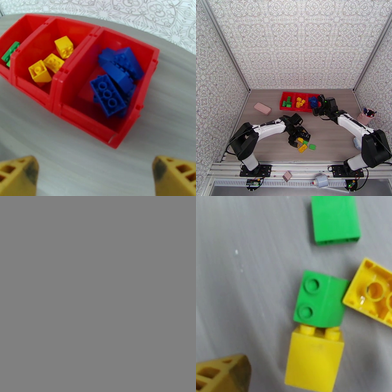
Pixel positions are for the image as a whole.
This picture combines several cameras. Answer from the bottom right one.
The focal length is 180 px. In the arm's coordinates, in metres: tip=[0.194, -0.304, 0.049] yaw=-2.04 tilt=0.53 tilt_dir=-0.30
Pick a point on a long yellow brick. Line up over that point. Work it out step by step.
Long yellow brick: pixel (391, 298)
Spot straight below the gripper: (326, 362)
Offset right in the picture: about 0.043 m
Offset up in the picture: about 0.036 m
Picture right, in the arm's axes = (cos(yaw), sin(yaw)) = (cos(-2.04), sin(-2.04)) = (-0.452, -0.892)
Picture up, in the arm's axes = (-sin(yaw), cos(yaw)) = (0.892, -0.452)
Move = offset right * picture right + offset up * picture up = 0.043 * (-0.452, -0.892) + 0.036 * (0.892, -0.452) = (0.013, -0.055) m
Goal = tip + move = (0.194, -0.304) + (0.013, -0.055) = (0.207, -0.359) m
Distance to move = sqrt(0.013^2 + (-0.055)^2) = 0.057 m
Lined up before the move (within 0.02 m)? 0.057 >= 0.02, so no
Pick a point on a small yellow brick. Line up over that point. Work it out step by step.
Small yellow brick: pixel (315, 362)
Spot straight below the gripper: (326, 362)
Offset right in the picture: about -0.006 m
Offset up in the picture: about -0.001 m
Picture right, in the arm's axes = (cos(yaw), sin(yaw)) = (cos(-2.04), sin(-2.04)) = (-0.452, -0.892)
Picture up, in the arm's axes = (-sin(yaw), cos(yaw)) = (0.892, -0.452)
Move = offset right * picture right + offset up * picture up = -0.006 * (-0.452, -0.892) + (-0.001) * (0.892, -0.452) = (0.002, 0.006) m
Goal = tip + move = (0.194, -0.304) + (0.002, 0.006) = (0.196, -0.298) m
Distance to move = sqrt(0.002^2 + 0.006^2) = 0.006 m
Lined up before the move (within 0.02 m)? 0.006 < 0.02, so yes
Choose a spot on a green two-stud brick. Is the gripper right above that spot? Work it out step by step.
Green two-stud brick: pixel (319, 300)
Spot straight below the gripper: (326, 362)
Offset right in the picture: about -0.004 m
Offset up in the picture: about 0.037 m
Picture right, in the arm's axes = (cos(yaw), sin(yaw)) = (cos(-2.04), sin(-2.04)) = (-0.452, -0.892)
Picture up, in the arm's axes = (-sin(yaw), cos(yaw)) = (0.892, -0.452)
Move = offset right * picture right + offset up * picture up = -0.004 * (-0.452, -0.892) + 0.037 * (0.892, -0.452) = (0.035, -0.013) m
Goal = tip + move = (0.194, -0.304) + (0.035, -0.013) = (0.229, -0.317) m
Distance to move = sqrt(0.035^2 + (-0.013)^2) = 0.037 m
Lined up (within 0.02 m)? 0.037 >= 0.02, so no
